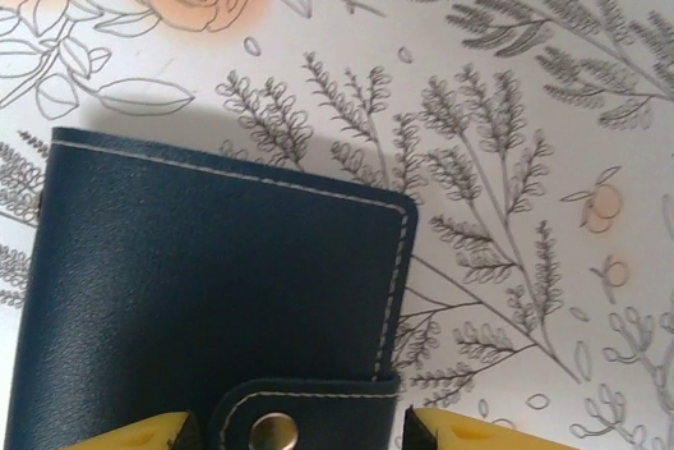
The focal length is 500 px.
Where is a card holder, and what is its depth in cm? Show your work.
Position in the image: (224, 289)
Edge pixels: (22, 320), (397, 383)
Size in pixels = sqrt((397 - 22)^2 + (383 - 320)^2) = 380 px
True size: about 7.9 cm
Distance = focal length * true size / size in pixels = 500 * 7.9 / 380 = 10.4 cm
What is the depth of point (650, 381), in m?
0.141
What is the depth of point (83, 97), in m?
0.110
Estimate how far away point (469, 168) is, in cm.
12.7
